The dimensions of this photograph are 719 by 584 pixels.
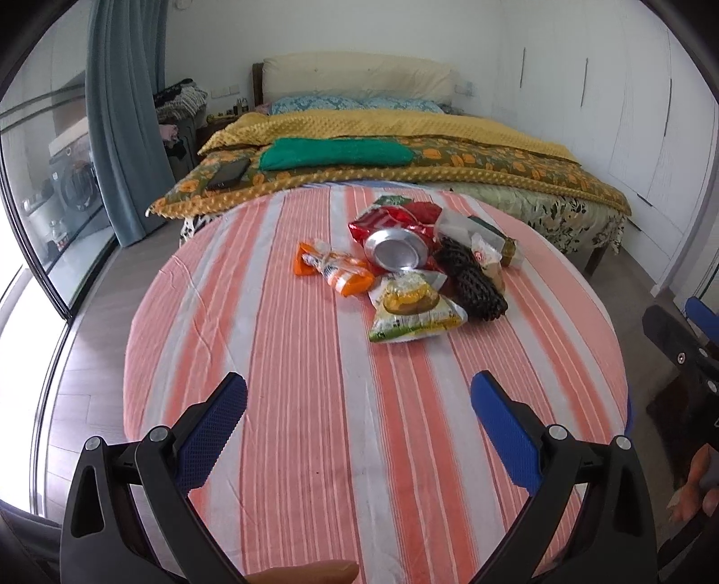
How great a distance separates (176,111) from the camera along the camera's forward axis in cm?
133.3

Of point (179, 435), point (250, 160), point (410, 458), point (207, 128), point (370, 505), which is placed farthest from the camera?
point (207, 128)

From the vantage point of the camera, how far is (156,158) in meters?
1.18

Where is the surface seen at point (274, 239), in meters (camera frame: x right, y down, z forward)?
(-0.123, -0.090, 0.383)

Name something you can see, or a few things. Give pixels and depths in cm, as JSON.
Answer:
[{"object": "dark phone", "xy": [228, 174], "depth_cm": 50.7}]

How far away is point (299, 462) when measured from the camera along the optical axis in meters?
0.18

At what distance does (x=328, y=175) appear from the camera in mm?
538

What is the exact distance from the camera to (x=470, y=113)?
7.211 ft

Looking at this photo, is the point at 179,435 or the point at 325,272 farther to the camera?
the point at 325,272

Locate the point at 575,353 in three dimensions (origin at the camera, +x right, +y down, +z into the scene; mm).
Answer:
(257, 62, 249)

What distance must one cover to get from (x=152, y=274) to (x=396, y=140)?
118.1 cm

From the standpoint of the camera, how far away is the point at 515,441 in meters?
0.07

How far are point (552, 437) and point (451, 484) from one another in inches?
5.57

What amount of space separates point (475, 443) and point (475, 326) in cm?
12.9

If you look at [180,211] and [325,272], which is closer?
[325,272]

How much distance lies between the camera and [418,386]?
0.23 metres

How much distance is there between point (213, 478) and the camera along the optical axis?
15.8 cm

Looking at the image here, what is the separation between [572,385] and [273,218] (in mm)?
481
